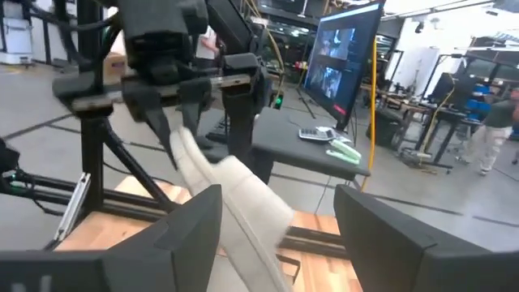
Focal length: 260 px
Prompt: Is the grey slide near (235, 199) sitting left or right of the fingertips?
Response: left

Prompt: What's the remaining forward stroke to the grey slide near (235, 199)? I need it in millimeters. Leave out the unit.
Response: 77

